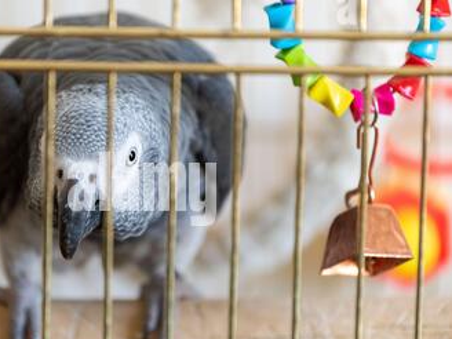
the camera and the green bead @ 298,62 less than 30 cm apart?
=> no
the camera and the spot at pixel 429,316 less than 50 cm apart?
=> no
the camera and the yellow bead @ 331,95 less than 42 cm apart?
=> no
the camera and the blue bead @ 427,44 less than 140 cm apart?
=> yes
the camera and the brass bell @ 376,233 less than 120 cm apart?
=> yes
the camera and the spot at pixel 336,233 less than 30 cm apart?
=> no
